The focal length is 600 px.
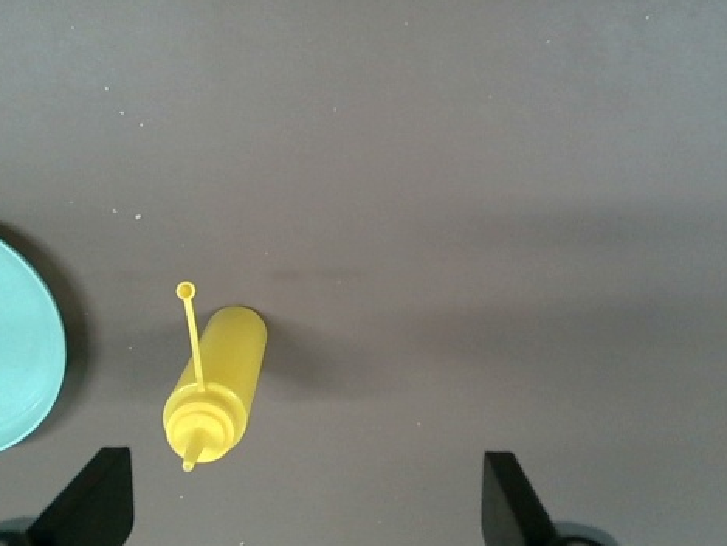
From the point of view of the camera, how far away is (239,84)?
1.393 feet

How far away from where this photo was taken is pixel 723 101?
43.8 cm

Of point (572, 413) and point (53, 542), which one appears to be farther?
point (572, 413)

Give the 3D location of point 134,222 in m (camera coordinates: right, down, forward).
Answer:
(-0.174, -0.038, 0.449)

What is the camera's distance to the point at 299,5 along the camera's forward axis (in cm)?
41.1

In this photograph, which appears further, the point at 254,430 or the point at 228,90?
the point at 254,430

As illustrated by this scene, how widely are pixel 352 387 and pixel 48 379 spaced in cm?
23.8

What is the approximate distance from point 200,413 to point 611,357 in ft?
1.084

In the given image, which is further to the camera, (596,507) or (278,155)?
(596,507)

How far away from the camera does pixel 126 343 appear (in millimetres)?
476

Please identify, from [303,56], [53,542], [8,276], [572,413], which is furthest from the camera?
[572,413]

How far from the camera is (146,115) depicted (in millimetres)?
428

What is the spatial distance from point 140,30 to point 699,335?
1.605ft

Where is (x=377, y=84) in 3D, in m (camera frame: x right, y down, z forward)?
(0.010, -0.136, 0.428)

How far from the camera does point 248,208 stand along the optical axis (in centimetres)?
44.9

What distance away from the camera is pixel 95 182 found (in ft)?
1.445

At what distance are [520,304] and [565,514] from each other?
19.8 cm

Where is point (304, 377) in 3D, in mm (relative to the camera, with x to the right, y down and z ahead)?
(-48, 84, 487)

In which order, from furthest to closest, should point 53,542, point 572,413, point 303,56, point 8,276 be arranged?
point 572,413 > point 8,276 > point 303,56 > point 53,542

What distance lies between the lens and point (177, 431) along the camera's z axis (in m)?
0.334

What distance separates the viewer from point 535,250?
1.522 feet

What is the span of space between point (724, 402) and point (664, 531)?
0.128 m

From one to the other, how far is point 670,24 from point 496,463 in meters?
0.404
